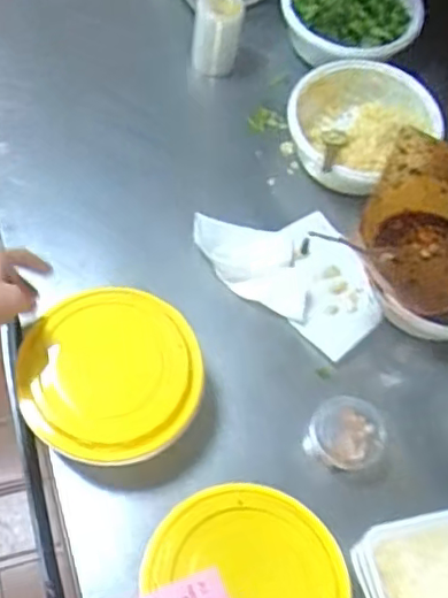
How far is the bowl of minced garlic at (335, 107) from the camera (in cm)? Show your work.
Opposite edges: (303, 169), (420, 82)
Actual span ≈ 16.7 cm
Span in pixels = √((420 - 303)² + (169 - 82)²) = 146 px
Focal length ≈ 690 px
Depth = focal length × actual span / span in pixels = 690 × 16.7 / 146 = 78.9 cm
